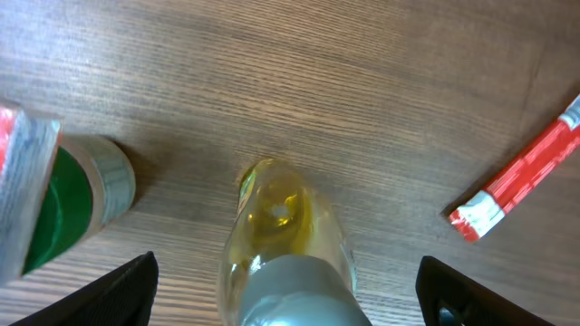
Q1. How far are point <420, 69> and point <56, 177> from each other in centimetres? Format: JSON
A1. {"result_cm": 23.5}

Q2. Tell me the distance between the camera and point <420, 69>. Give it in centimetres. Format: JSON
A2. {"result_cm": 22.1}

Q3. Please estimate how far point <497, 233> lies from point <26, 225>. Give it in centimetres. Format: JSON
A3. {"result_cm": 30.7}

Q4. need distance point <284, 129> to point <104, 20>
Give it in centimetres. Format: JSON
A4. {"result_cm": 14.1}

Q5. Find the distance between point <26, 225> and the camera. Give it in centimetres. Format: JSON
A5. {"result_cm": 11.5}

Q6. Point <104, 20> is how far from the camera in centimetres? Format: JSON
A6. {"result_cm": 19.5}

Q7. Estimate the distance from the camera to point <516, 309>. Give it in centimetres. Format: JSON
A7. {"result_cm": 6.1}

Q8. what is distance of point <284, 129> to the camera
Give it in centimetres. Format: JSON
A8. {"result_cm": 21.5}

